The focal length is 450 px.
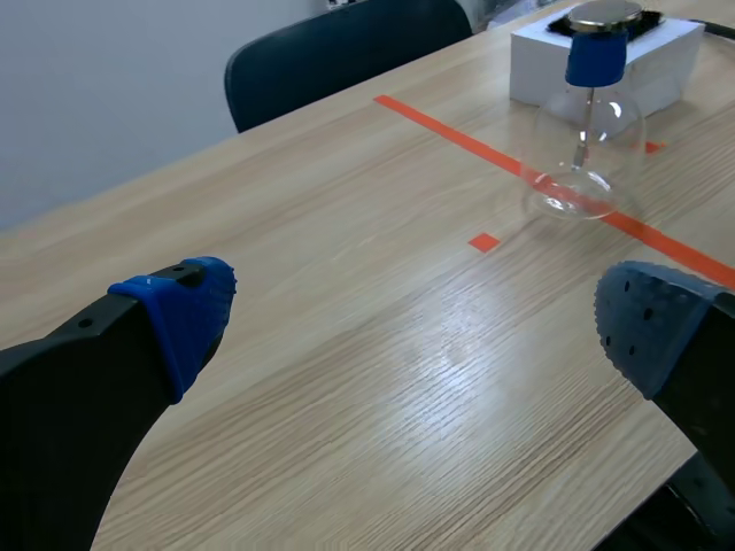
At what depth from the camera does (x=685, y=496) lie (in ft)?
0.809

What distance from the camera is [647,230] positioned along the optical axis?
37.0cm

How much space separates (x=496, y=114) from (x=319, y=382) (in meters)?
0.403

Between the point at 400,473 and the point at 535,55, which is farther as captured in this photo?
the point at 535,55

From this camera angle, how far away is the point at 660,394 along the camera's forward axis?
9.2 centimetres

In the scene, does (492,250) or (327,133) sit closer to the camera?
(492,250)

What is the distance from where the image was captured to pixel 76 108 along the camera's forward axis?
135.1 centimetres

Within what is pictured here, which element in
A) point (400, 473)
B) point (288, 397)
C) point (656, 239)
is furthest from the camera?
point (656, 239)

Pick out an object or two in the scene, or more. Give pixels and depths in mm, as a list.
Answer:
- flask (585,161): 348 mm

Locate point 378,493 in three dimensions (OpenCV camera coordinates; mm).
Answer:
(4, 120, 257)

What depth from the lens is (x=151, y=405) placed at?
0.089m

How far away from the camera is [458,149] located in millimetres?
500

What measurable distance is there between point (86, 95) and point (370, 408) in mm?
1510

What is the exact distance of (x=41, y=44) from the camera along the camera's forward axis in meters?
1.238

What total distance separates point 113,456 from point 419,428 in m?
0.224

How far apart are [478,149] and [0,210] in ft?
5.011

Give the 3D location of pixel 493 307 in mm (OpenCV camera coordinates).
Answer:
(91, 18, 339)

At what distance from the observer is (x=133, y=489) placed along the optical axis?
0.916 feet
